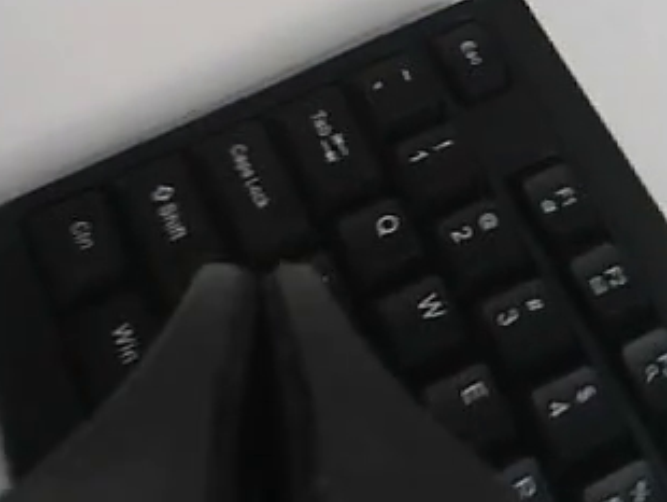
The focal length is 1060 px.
Operator: I want to know how far the keyboard at pixel (526, 272) is from the camera. Report lengths in centimeters. Tell me briefly.
Robot: 22.7 cm from the camera.
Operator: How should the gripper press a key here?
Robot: Close the fingers, line the tips up over one key, and press straight down gently.
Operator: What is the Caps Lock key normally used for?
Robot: It switches typing of letters to capitals and back.
Operator: Tell me the distance between the camera and point (343, 494). Report lengths in centimeters. Tell me briefly.
Robot: About 7.2 cm from the camera.
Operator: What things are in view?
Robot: A black keyboard and dark gripper fingers
